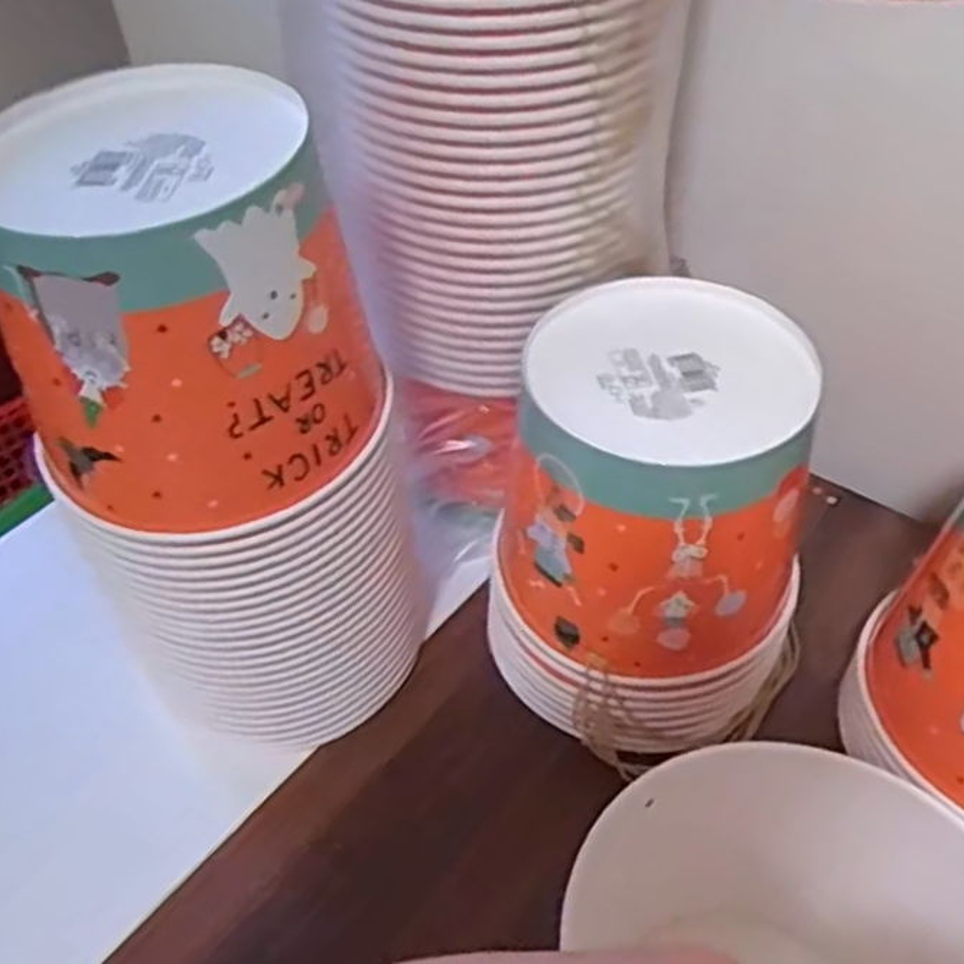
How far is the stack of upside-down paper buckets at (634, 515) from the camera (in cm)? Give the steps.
Opposite edges: (680, 278), (625, 754)
True size ≈ 23.7 cm
Apparent size = √((680 − 625)² + (754 − 278)²) = 479 px
Focal length ≈ 950 px
Depth = focal length × true size / apparent size = 950 × 23.7 / 479 = 47.0 cm
